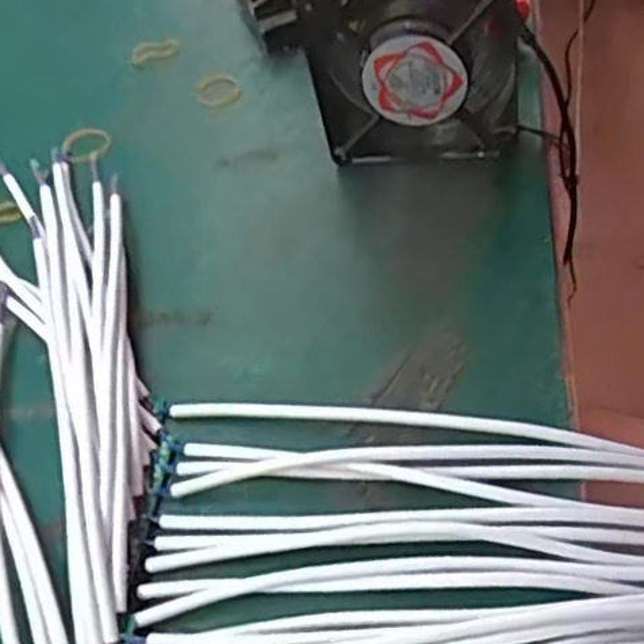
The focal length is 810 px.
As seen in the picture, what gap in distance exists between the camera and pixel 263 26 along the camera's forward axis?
0.63 meters

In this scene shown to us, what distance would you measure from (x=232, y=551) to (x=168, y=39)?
46.1 cm

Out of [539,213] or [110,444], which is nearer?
[110,444]

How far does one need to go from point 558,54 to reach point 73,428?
3.000 ft

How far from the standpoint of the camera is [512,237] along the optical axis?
47.1 centimetres

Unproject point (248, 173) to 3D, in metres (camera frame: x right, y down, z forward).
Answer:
(-0.048, -0.099, 0.567)

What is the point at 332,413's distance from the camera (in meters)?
0.41

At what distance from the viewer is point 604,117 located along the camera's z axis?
1.63m

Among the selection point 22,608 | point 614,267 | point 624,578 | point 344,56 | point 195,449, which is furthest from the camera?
point 614,267

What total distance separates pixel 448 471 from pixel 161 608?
142 mm

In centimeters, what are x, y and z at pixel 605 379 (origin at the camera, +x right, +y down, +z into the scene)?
(63.7, 13.0, 176.4)

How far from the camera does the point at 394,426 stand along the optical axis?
400 millimetres

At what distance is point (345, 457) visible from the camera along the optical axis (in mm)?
391

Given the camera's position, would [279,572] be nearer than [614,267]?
Yes

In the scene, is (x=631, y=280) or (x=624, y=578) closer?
(x=624, y=578)

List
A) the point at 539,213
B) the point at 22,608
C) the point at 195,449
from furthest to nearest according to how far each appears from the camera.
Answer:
the point at 539,213 → the point at 195,449 → the point at 22,608

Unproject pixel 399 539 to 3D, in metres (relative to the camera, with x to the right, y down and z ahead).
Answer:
(0.035, 0.098, 0.362)

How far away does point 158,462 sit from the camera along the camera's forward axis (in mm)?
421

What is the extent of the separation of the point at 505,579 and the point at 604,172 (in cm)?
143.5

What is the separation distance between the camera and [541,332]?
43.0 cm

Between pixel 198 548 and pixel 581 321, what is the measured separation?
4.863 feet

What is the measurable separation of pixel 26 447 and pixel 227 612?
15.5 centimetres

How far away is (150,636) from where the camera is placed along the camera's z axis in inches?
14.09
